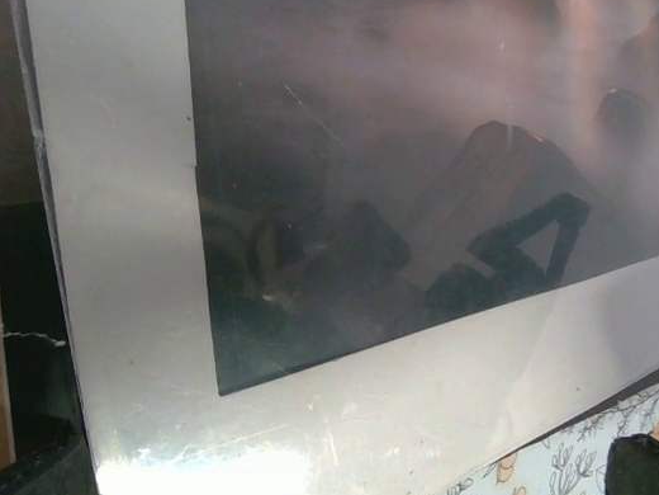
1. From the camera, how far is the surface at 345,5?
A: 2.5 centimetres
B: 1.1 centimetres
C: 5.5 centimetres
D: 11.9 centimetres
D
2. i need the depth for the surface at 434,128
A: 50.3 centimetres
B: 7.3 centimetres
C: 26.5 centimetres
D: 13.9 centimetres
D
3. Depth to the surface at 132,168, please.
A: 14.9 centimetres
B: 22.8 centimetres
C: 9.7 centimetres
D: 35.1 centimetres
C
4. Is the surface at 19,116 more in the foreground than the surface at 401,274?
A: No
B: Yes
B
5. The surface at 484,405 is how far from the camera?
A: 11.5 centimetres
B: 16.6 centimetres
B
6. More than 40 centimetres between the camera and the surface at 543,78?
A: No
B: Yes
A
